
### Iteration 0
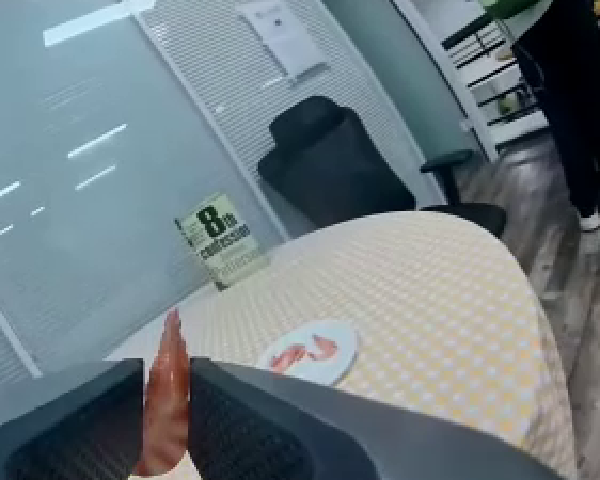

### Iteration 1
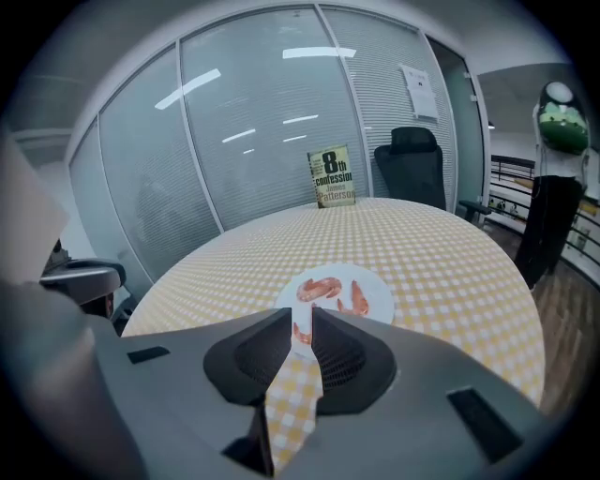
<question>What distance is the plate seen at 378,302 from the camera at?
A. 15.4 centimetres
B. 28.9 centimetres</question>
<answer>A. 15.4 centimetres</answer>
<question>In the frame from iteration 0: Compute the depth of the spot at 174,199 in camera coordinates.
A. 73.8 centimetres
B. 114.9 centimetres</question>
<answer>B. 114.9 centimetres</answer>
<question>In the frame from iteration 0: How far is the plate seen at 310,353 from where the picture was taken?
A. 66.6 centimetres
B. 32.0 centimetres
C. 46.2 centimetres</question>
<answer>C. 46.2 centimetres</answer>
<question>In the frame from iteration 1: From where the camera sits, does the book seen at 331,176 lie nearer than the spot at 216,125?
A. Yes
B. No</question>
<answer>A. Yes</answer>
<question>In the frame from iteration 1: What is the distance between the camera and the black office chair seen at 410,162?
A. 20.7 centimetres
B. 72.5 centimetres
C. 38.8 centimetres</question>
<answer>B. 72.5 centimetres</answer>
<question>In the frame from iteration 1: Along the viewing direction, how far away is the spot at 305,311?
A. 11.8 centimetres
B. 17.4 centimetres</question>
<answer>B. 17.4 centimetres</answer>
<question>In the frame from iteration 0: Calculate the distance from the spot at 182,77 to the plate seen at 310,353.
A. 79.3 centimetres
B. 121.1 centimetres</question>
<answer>B. 121.1 centimetres</answer>
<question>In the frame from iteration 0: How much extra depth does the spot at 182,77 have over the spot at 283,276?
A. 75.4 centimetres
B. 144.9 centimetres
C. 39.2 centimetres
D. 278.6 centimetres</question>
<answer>C. 39.2 centimetres</answer>
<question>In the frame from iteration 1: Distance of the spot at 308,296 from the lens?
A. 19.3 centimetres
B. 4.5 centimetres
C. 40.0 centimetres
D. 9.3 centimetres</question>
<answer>A. 19.3 centimetres</answer>
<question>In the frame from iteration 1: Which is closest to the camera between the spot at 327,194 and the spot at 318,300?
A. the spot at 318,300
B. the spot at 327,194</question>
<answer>A. the spot at 318,300</answer>
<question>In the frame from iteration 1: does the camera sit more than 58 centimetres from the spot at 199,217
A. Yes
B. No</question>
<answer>A. Yes</answer>
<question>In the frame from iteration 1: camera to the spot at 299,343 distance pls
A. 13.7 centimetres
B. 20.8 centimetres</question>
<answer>A. 13.7 centimetres</answer>
